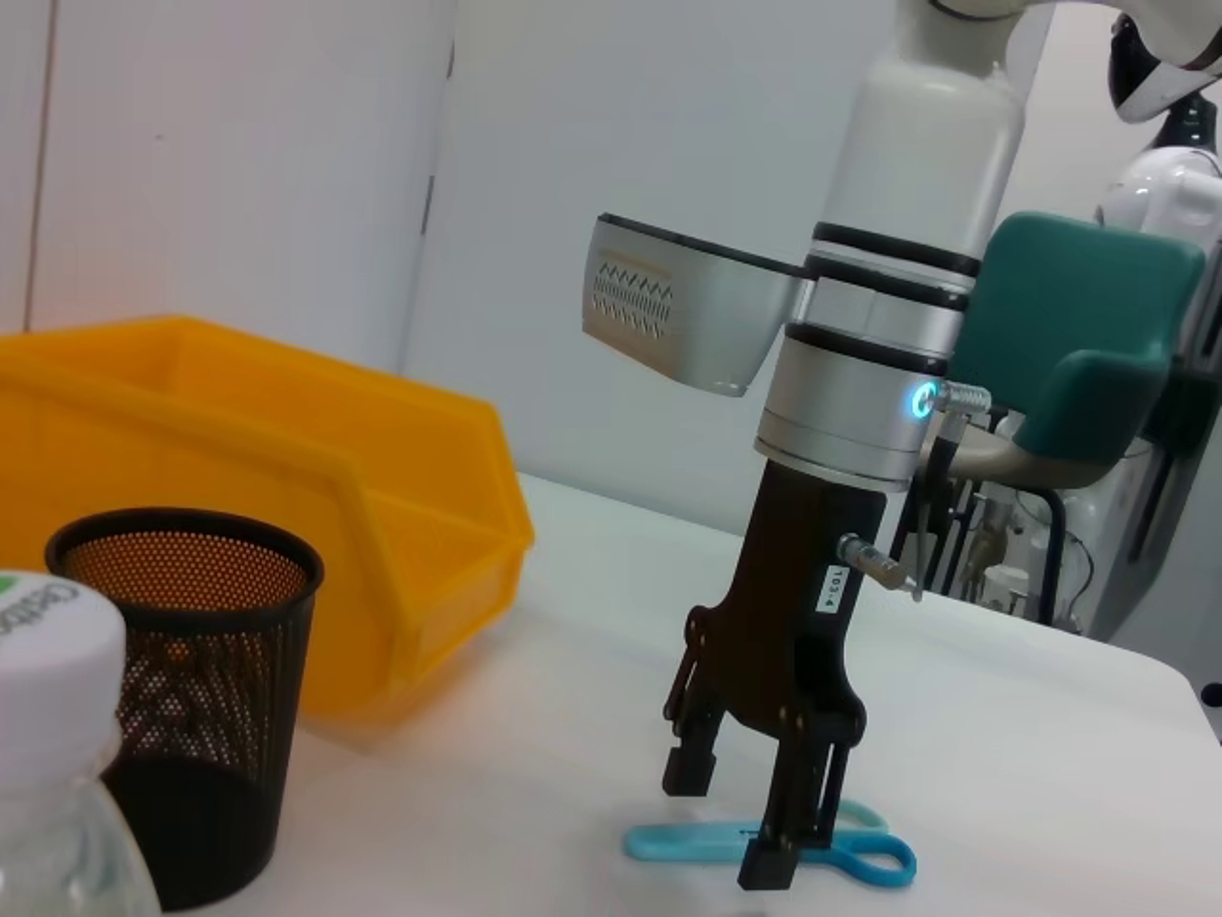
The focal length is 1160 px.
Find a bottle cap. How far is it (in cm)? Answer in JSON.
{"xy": [62, 631], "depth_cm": 15.5}
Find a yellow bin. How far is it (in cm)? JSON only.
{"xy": [163, 411], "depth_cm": 46.5}
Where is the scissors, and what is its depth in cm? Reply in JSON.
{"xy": [718, 841], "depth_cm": 45.1}
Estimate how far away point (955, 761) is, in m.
0.577
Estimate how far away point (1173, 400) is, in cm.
194.0
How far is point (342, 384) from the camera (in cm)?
58.3
